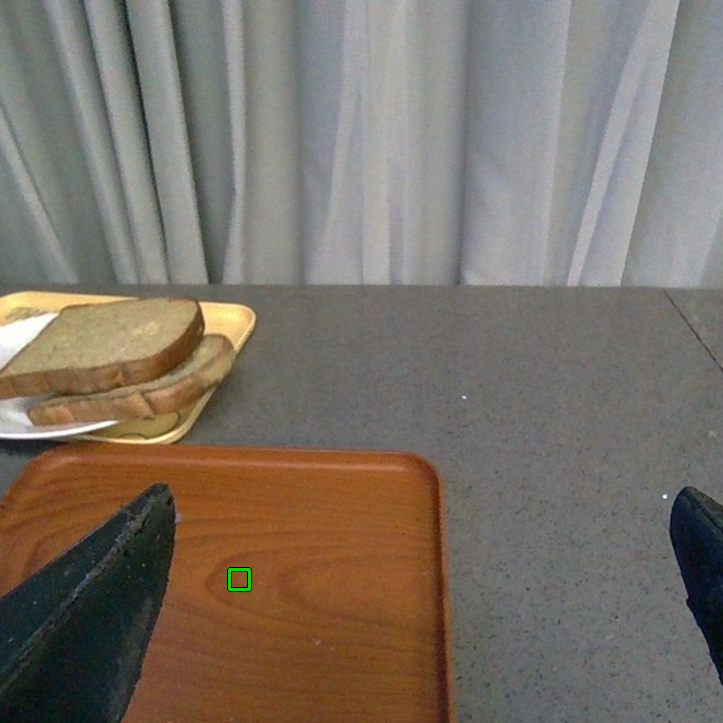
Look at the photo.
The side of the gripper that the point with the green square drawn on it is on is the left.
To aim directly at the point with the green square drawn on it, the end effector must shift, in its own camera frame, down.
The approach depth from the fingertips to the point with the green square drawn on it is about 17.4cm.
